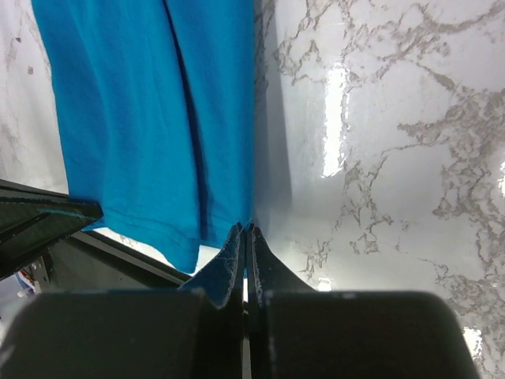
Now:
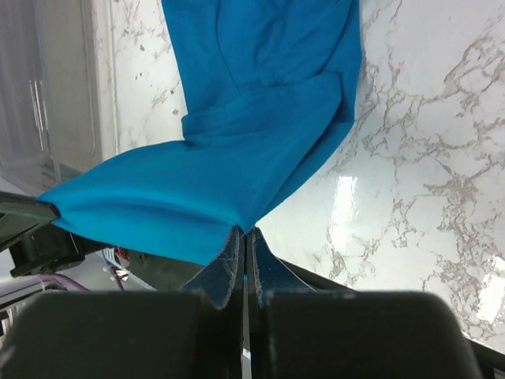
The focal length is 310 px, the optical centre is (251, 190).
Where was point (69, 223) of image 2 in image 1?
moved
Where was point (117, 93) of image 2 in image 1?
out of view
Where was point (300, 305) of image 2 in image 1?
on the gripper
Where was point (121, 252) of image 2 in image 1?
[29, 273]
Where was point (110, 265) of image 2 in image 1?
[27, 289]
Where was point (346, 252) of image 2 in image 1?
hidden
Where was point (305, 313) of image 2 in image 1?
on the gripper
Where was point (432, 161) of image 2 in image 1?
[412, 71]
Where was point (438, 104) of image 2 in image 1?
out of view
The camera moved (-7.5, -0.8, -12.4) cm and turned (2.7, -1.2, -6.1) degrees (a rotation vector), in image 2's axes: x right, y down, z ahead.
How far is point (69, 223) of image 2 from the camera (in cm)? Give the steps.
Same point in image 1: it moved, so can't triangulate
Depth ≈ 24.8 cm
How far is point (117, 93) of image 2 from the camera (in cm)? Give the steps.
Same point in image 1: out of view, so can't triangulate
Depth ≈ 46.7 cm
